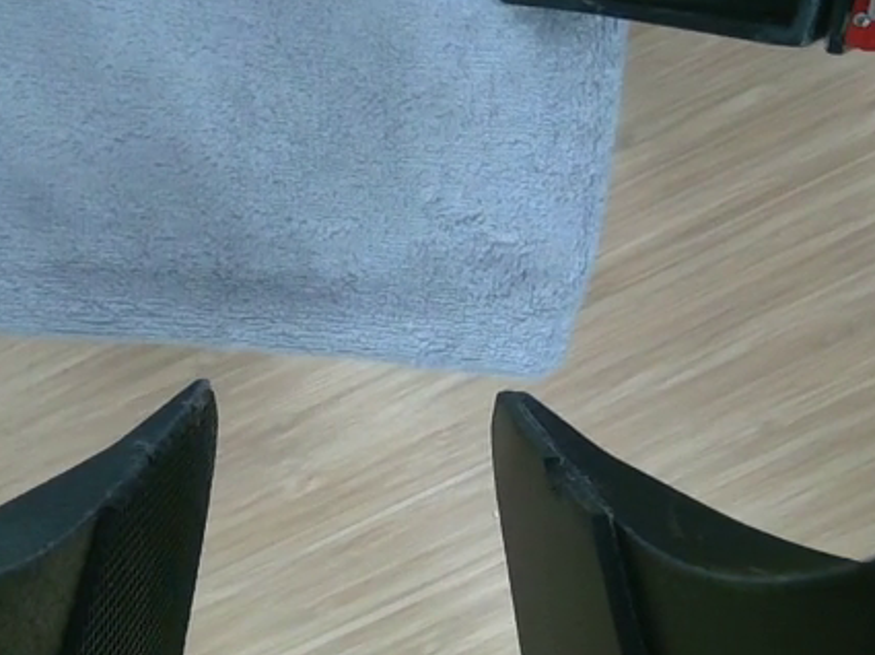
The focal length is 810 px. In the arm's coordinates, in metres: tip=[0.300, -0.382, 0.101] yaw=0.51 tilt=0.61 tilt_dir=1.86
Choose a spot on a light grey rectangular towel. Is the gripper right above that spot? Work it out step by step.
Light grey rectangular towel: pixel (173, 75)
Going straight down, the gripper lands at: (317, 287)
Error right in the image ≈ -0.035 m
Error up in the image ≈ 0.058 m
Image right, in the arm's axes = (cos(yaw), sin(yaw)) = (cos(0.51), sin(0.51)) = (0.873, 0.488)
Image up, in the arm's axes = (-sin(yaw), cos(yaw)) = (-0.488, 0.873)
Move = error right × image right + error up × image up = -0.035 × (0.873, 0.488) + 0.058 × (-0.488, 0.873) = (-0.059, 0.034) m
Goal = tip + move = (0.300, -0.382) + (-0.059, 0.034) = (0.241, -0.348) m
Distance to move = √((-0.059)² + 0.034²) = 0.068 m
Lined up (within 0.02 m)? 0.068 ≥ 0.02, so no
